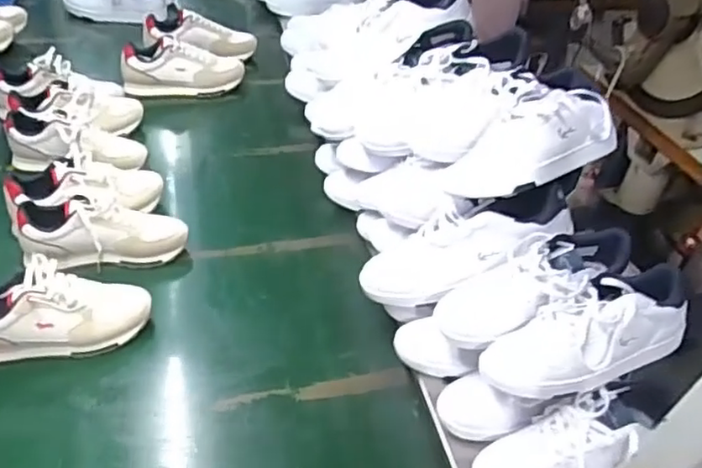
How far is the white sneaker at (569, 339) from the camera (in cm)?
77.9
